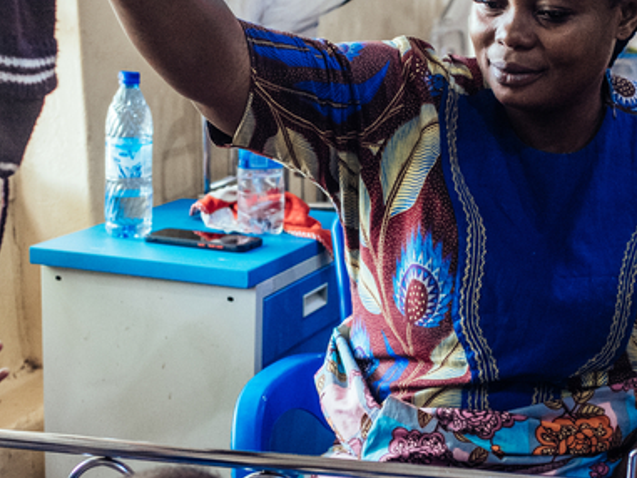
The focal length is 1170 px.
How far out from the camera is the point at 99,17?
2795 millimetres

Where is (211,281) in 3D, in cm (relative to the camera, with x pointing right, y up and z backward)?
(-22, -9, -242)

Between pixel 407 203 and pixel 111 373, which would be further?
pixel 111 373

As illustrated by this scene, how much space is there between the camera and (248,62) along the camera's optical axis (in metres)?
1.52

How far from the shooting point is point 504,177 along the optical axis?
164cm

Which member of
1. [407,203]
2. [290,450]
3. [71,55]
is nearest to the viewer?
[407,203]

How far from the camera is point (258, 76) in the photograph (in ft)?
5.01

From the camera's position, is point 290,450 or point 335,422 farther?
point 290,450

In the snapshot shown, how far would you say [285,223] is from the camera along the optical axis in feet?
9.23

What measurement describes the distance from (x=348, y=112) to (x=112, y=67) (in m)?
1.40

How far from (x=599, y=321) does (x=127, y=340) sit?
123 cm

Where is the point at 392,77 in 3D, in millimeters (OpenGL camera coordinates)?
(102, 225, -1641)

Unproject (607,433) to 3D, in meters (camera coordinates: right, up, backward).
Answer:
(0.39, -0.26, -1.58)

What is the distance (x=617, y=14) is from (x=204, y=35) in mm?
597

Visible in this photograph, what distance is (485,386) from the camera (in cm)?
160

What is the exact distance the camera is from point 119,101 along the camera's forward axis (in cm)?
278

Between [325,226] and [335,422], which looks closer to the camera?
[335,422]

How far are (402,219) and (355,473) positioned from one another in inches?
17.1

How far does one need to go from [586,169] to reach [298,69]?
43 centimetres

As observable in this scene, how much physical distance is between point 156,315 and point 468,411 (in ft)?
3.52

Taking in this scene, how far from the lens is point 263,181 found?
117 inches

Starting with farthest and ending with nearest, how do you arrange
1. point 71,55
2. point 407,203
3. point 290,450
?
point 71,55 → point 290,450 → point 407,203

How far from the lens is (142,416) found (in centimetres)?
257
